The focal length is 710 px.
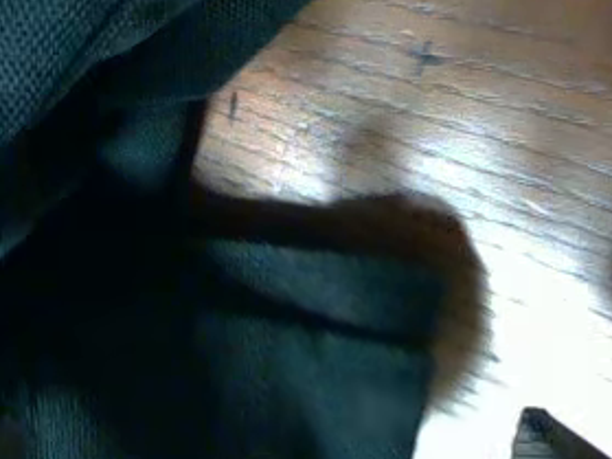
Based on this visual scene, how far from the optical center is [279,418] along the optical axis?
0.417 feet

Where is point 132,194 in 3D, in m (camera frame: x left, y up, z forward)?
(0.034, 0.007, 0.139)

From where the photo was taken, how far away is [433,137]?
0.119 metres

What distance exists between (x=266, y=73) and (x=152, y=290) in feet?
0.151

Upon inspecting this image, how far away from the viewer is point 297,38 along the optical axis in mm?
125

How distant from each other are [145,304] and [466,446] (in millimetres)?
64

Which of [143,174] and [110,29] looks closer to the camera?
[110,29]

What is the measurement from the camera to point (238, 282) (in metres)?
0.135

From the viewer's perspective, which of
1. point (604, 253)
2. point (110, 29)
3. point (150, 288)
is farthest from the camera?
point (150, 288)

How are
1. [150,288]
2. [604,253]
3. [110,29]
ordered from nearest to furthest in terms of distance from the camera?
[110,29] → [604,253] → [150,288]

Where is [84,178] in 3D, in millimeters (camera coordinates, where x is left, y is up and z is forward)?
(42, 10, 133)

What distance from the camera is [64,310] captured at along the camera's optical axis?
0.414 feet

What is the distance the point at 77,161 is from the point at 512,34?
3.07 inches

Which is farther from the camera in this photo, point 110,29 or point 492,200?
point 492,200

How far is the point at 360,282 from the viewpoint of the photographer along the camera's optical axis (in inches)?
4.96

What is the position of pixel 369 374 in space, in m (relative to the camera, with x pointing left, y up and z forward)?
(-0.011, -0.025, 0.126)

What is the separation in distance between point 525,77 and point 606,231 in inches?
1.04

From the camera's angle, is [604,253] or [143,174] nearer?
[604,253]

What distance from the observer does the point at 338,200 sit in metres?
0.130

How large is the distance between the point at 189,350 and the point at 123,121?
44 millimetres

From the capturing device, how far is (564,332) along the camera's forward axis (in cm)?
11.8

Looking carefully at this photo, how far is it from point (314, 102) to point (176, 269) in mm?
42

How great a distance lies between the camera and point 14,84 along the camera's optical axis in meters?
0.084
